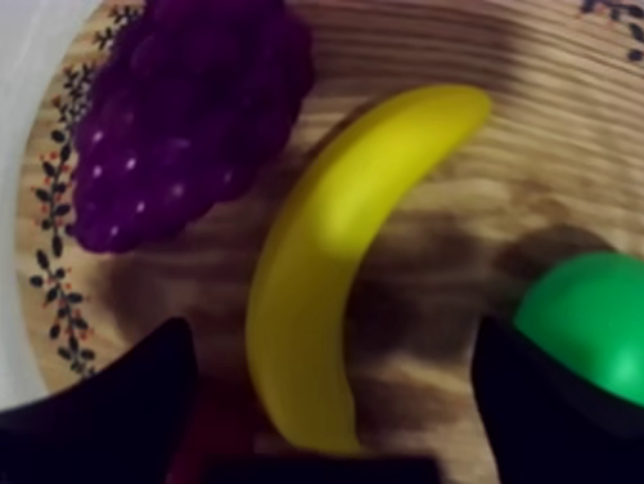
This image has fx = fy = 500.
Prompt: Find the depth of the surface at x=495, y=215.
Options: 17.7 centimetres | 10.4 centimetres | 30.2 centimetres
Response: 17.7 centimetres

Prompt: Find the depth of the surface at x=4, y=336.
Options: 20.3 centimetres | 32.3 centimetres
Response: 20.3 centimetres

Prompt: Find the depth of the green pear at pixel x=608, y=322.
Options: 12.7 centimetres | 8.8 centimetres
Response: 12.7 centimetres

